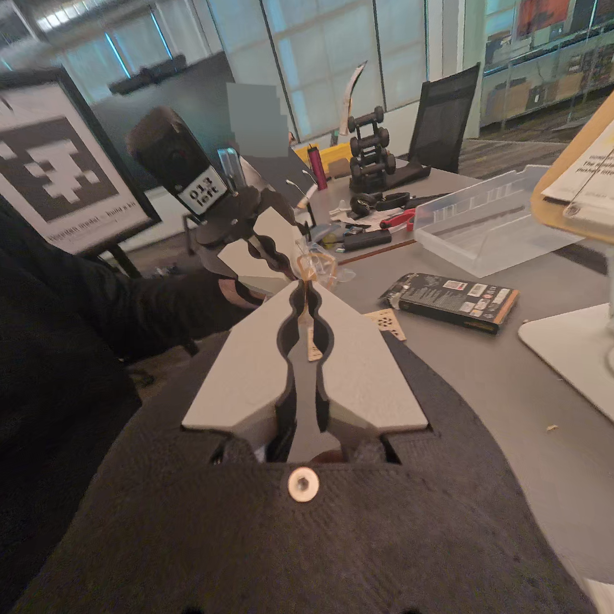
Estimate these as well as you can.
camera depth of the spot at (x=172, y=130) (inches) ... 7.2
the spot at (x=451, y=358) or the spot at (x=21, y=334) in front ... spot at (x=21, y=334)
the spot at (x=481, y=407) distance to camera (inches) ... 12.0
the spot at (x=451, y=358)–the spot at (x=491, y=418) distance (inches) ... 3.7
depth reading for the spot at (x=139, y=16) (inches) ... 137.5
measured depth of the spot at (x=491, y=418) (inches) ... 11.5
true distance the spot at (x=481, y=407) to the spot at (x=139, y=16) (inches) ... 225.3
